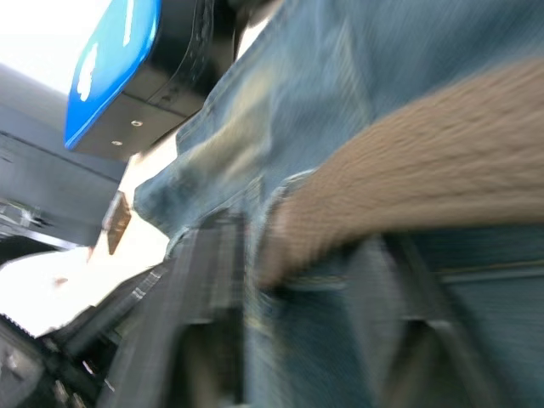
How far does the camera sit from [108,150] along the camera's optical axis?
0.521m

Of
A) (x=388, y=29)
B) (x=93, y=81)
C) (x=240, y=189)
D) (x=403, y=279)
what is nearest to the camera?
(x=403, y=279)

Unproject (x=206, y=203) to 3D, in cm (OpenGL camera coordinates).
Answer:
(-5.2, -0.2, -27.4)

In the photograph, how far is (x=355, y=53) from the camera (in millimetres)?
176

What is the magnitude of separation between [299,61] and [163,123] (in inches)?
10.62

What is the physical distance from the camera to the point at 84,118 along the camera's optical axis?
1.533 ft

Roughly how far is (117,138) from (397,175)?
50.0 centimetres

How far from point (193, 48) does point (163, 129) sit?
0.457ft

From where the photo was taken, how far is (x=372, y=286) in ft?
0.208

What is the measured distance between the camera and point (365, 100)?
16.6cm

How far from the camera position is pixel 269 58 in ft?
0.935

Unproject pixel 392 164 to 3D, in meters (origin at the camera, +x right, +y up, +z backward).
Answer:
(0.023, 0.007, -0.062)

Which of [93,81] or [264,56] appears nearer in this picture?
[264,56]

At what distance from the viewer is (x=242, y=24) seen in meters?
0.398

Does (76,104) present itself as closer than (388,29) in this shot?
No

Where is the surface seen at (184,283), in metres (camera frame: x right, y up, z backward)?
(-0.016, -0.016, -0.063)

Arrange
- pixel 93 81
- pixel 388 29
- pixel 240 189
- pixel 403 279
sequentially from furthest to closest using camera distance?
1. pixel 93 81
2. pixel 240 189
3. pixel 388 29
4. pixel 403 279

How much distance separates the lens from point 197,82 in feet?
1.250

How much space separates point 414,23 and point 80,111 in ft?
1.656

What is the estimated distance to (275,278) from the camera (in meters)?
0.094

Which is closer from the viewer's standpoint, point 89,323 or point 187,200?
point 89,323

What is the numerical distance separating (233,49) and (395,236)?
0.390 meters

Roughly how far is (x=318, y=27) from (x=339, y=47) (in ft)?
0.121
